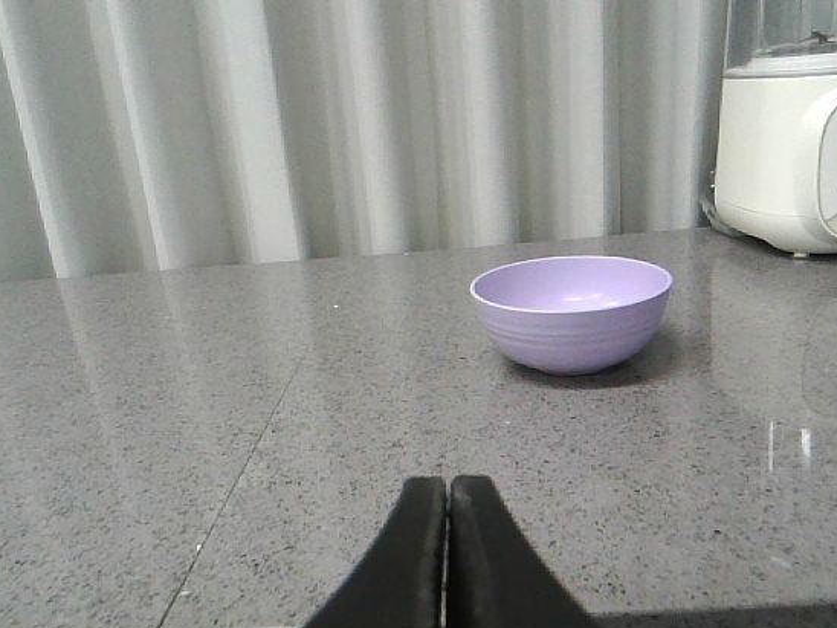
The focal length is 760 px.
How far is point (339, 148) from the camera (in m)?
0.899
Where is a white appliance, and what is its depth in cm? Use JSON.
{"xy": [828, 115], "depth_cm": 65.1}
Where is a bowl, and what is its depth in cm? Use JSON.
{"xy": [578, 314], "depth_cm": 45.5}
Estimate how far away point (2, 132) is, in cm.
90.4
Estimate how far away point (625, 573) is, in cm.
31.7
